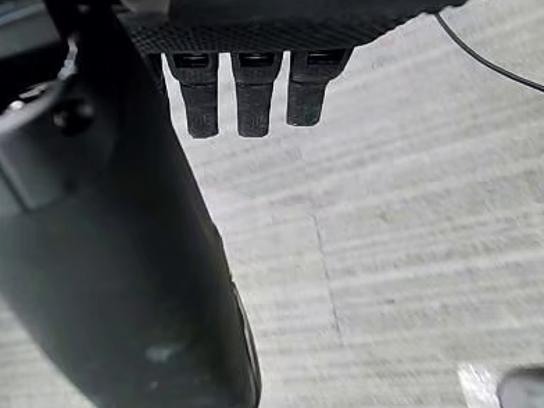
Between the spot at pixel 121,306 and the spot at pixel 290,224, the one closer to the camera is the spot at pixel 121,306.
In camera coordinates, the spot at pixel 268,178 has a depth of 72.4 cm.
Between the spot at pixel 142,64 and the spot at pixel 468,22, the one that comes first in depth is the spot at pixel 142,64.
Measured from the camera, the spot at pixel 157,368 is 6.9 cm away.
From where the picture was taken, the spot at pixel 165,261 is about 6.1 cm away.
The segment joining the spot at pixel 157,368 and the spot at pixel 290,224 has a length of 63.0 cm.
